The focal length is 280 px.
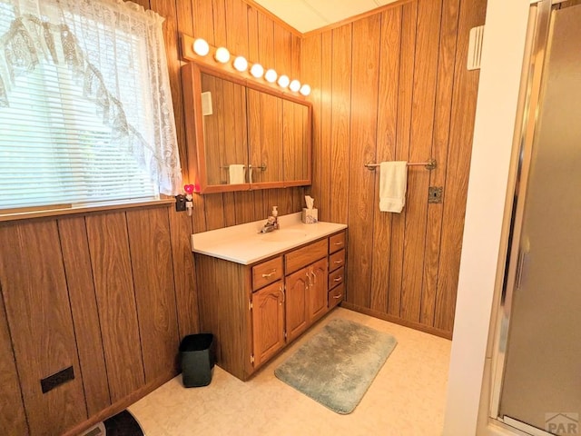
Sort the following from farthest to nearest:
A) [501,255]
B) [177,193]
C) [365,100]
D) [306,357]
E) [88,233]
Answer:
[365,100] → [306,357] → [177,193] → [88,233] → [501,255]

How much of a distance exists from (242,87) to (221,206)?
2.91ft

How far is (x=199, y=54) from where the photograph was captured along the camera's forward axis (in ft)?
5.93

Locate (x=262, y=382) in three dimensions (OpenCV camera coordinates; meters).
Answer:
(-0.18, 1.06, 1.83)

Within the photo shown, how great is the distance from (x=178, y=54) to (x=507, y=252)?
6.74ft

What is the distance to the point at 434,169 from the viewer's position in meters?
2.19

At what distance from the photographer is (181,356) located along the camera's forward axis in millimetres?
1798

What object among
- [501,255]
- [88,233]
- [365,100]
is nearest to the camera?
[501,255]

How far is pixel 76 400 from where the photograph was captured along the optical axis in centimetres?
145

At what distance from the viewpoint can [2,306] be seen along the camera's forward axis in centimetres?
120

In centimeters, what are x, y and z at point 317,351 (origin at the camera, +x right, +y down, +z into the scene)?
(20, 100, 212)

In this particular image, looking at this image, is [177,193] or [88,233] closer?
[88,233]

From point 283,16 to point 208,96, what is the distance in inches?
44.8

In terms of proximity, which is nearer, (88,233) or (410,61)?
(88,233)

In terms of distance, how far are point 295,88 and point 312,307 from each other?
1907 millimetres

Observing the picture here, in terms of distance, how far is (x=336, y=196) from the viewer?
2.72 meters

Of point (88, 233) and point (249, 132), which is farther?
point (249, 132)

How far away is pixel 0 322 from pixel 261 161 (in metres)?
1.74

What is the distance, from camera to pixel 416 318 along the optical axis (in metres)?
2.42

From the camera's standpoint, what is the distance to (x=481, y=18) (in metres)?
1.90

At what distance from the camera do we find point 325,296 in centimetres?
247

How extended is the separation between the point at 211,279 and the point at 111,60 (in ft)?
4.35

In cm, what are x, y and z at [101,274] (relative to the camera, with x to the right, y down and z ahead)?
(-100, 30, 149)
